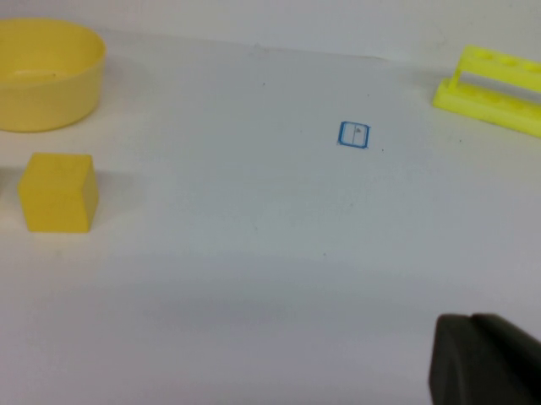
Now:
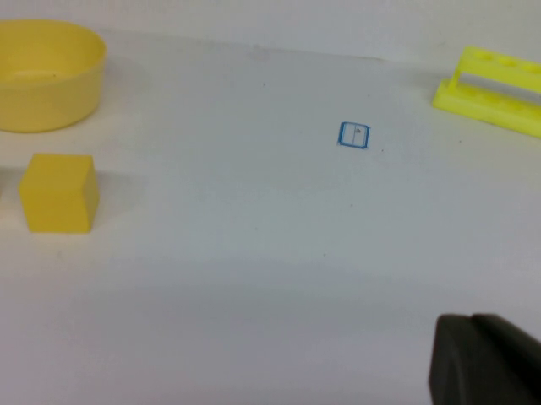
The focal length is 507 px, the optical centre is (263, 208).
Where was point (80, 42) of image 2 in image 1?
[80, 42]
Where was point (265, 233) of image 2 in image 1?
[265, 232]
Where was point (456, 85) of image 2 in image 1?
[456, 85]
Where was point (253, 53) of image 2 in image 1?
[253, 53]
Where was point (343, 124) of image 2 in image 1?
[343, 123]
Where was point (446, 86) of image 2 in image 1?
[447, 85]
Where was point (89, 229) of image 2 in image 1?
[88, 229]
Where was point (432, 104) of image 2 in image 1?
[432, 103]
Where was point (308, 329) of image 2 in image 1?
[307, 329]
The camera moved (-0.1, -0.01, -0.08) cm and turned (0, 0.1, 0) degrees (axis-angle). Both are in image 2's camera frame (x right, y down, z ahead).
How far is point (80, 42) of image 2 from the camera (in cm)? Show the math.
Match in image 1: (80, 42)
Lens distortion: small
Without the rotation = (80, 42) rotated by (0, -0.1, 0) degrees = (79, 42)
Parallax in x = 79 − 80 = -1 px, too small to triangulate
Depth by eye ≈ 45.0 cm
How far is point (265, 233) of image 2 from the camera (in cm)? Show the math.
Match in image 1: (265, 232)
Lens distortion: small
Without the rotation = (265, 232) rotated by (0, -0.1, 0) degrees = (264, 232)
Parallax in x = 264 − 265 = -1 px, too small to triangulate
Depth by eye ≈ 34.8 cm
